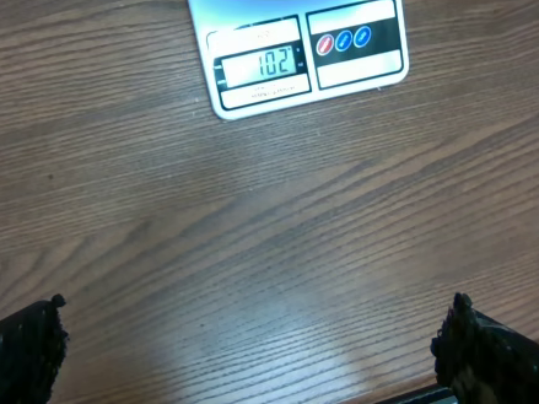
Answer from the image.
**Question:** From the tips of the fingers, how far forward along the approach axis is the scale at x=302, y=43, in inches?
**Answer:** approx. 9.3 inches

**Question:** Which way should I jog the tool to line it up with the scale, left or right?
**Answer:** right

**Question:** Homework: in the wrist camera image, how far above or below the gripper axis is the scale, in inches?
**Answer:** up: 1.4 inches

